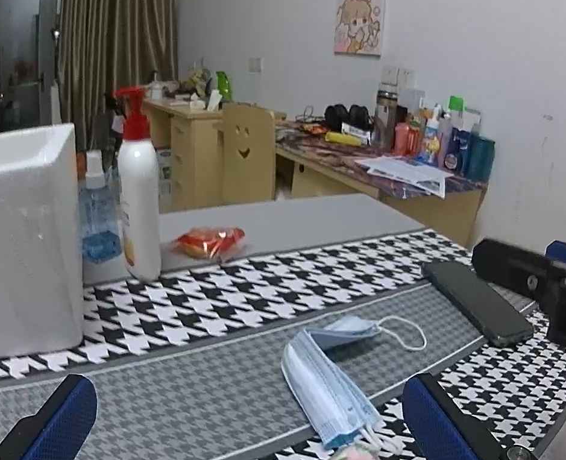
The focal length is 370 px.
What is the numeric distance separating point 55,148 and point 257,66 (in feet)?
7.259

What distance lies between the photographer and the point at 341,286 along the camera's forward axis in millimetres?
409

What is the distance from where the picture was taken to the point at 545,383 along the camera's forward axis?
28.2 cm

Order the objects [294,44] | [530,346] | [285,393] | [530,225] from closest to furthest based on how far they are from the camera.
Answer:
[285,393], [530,346], [530,225], [294,44]

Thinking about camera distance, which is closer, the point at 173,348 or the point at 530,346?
the point at 173,348

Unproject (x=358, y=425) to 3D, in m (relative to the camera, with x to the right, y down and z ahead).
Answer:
(0.052, 0.125, 0.214)

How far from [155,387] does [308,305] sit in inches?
6.89

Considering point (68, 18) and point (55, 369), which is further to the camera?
point (68, 18)

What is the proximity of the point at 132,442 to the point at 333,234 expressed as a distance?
1.313ft

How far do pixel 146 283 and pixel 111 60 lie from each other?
357.7cm

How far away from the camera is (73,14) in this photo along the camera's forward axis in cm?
268.8

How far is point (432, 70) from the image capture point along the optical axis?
1.219 meters

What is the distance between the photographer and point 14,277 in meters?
0.216

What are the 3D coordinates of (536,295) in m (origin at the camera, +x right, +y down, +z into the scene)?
(0.098, 0.022, 0.116)

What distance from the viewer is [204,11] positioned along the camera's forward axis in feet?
9.003

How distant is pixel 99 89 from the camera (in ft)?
10.247

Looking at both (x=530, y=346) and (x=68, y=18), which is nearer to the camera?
(x=530, y=346)

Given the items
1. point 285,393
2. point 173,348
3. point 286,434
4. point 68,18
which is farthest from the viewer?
point 68,18

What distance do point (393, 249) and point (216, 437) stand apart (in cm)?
38.1

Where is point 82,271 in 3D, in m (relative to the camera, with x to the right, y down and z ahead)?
(-0.223, 0.043, 0.371)

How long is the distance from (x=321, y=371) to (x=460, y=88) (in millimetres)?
1238

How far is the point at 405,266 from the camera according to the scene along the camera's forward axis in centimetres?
47.0

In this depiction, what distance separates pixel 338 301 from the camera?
380 millimetres
